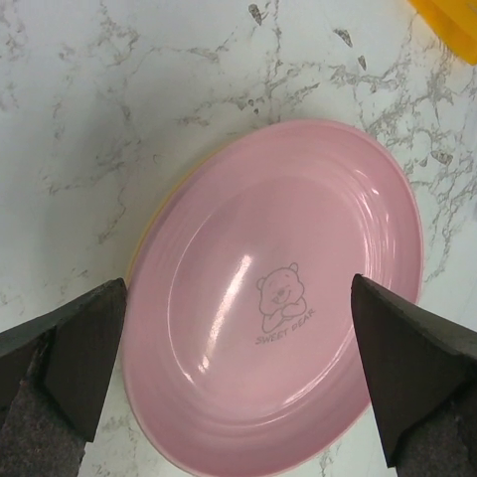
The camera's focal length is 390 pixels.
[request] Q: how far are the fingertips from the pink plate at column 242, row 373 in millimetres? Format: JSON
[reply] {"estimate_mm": 106}
